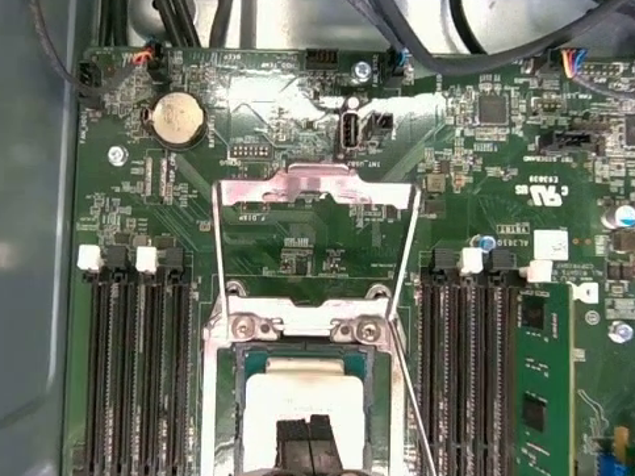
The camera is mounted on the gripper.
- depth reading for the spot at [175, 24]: 211 mm
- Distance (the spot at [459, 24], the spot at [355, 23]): 42 mm
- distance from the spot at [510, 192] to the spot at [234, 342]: 121 mm
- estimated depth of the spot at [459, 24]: 215 mm
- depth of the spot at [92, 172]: 196 mm
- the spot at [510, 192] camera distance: 208 mm
